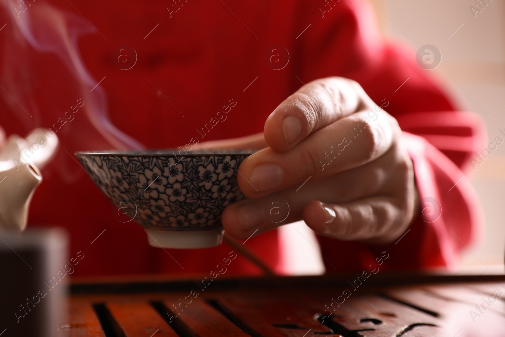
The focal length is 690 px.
Input: Give the depth of the ceramic teacup relative to the camera. Roughly is fine. Tell me briefly.
Output: Somewhere near 0.32 m.
